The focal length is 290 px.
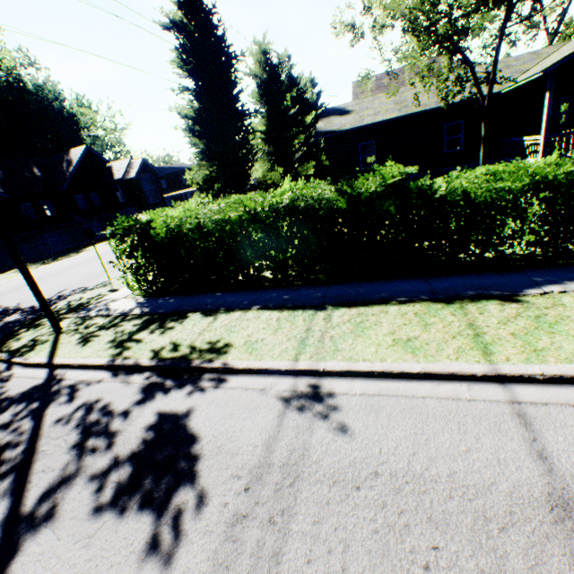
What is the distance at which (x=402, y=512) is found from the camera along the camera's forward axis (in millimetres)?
2531

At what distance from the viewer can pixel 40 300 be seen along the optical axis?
765 cm

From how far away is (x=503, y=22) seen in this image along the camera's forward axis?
7770 mm

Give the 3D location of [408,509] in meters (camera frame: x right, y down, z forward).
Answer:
(1.08, 1.97, 2.54)

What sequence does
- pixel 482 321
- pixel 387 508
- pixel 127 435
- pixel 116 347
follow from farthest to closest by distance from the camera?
pixel 116 347 → pixel 482 321 → pixel 127 435 → pixel 387 508

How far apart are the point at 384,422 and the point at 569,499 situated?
5.16ft

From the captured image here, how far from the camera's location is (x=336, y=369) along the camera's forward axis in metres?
4.27

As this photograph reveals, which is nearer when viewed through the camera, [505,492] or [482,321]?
[505,492]

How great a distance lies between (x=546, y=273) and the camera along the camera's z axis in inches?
222

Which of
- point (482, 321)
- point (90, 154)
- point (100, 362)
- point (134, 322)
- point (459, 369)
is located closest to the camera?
point (459, 369)

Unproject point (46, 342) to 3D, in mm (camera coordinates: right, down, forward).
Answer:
(-6286, 1440, 7492)

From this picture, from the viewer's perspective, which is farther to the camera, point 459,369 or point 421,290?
point 421,290

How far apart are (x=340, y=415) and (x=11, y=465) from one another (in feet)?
15.0

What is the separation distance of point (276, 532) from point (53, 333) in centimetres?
843

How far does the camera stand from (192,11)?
37.1 ft

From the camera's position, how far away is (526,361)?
368 centimetres

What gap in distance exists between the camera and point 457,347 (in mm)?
4176

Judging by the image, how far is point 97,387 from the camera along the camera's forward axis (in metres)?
5.32

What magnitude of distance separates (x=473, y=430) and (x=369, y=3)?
43.3 feet

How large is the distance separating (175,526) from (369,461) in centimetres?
204

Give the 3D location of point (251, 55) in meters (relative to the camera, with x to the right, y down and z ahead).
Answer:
(-2.22, -14.50, 17.95)

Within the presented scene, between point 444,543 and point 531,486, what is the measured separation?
966 millimetres

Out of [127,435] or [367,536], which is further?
[127,435]
